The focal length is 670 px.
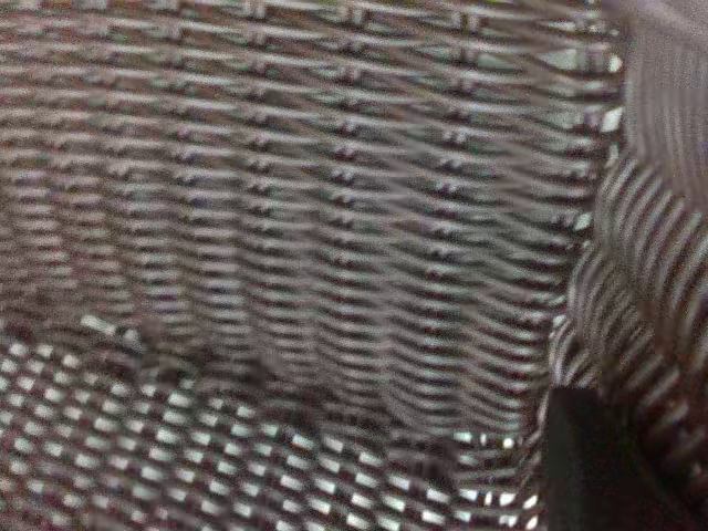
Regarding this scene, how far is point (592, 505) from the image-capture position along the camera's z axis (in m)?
0.09

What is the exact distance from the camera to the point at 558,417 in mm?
116

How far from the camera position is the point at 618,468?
0.316ft

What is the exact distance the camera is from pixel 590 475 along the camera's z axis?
0.312 ft

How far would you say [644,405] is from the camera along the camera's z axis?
0.369ft
